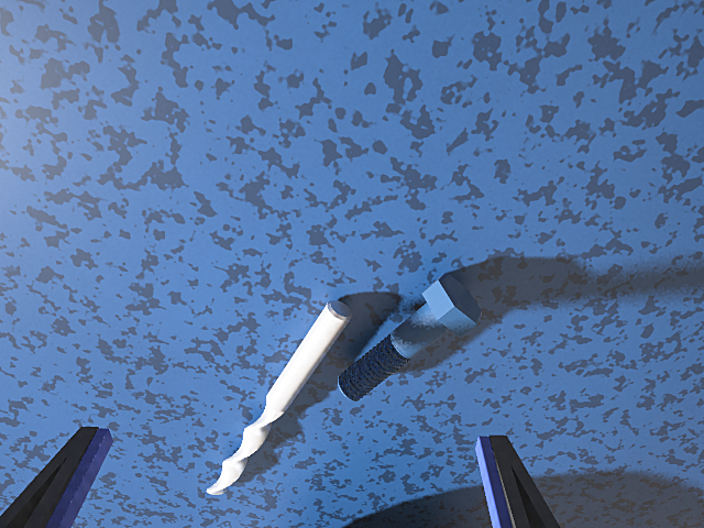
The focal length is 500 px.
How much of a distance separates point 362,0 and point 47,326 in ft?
0.34

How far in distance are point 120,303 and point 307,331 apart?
45mm

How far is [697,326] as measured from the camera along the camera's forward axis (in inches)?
4.81

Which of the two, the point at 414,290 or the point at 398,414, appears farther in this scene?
the point at 398,414

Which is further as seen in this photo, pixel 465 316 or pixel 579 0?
pixel 465 316

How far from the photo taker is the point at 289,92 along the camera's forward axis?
0.301 ft

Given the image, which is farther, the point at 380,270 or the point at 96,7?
the point at 380,270

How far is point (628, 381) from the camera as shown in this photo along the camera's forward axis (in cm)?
13.2

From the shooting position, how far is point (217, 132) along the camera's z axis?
96 mm

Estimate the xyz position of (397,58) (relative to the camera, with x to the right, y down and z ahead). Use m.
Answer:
(0.008, -0.037, 0.089)

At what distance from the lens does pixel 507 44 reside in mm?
88

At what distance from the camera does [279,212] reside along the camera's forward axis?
10.5 centimetres

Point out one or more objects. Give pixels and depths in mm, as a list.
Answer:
- bolt [413, 336]: 111 mm

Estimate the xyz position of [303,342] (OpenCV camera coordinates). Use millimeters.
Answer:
(-12, 19, 119)

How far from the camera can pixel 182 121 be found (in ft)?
0.31

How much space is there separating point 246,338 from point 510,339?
0.215ft

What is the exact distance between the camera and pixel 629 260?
112 mm

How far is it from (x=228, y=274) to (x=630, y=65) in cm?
9.0
